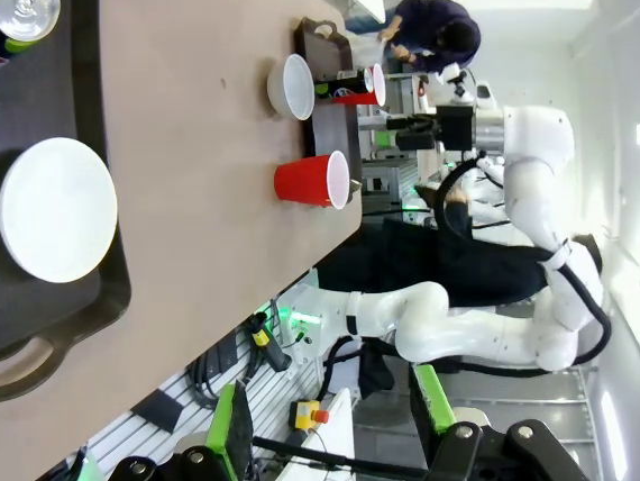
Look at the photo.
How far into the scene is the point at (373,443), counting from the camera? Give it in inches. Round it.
From where the picture was taken, the point at (373,443) is about 123 in away.

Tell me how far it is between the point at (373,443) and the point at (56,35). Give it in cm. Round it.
The estimated distance from the point at (56,35) to the point at (373,443) is 349 cm.

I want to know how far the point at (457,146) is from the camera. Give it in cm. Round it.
Measured from the camera, the point at (457,146) is 64 cm away.

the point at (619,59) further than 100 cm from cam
Yes

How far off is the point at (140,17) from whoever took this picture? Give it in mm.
The z-distance from the camera to the point at (140,17) is 384 mm.

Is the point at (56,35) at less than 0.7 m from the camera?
Yes

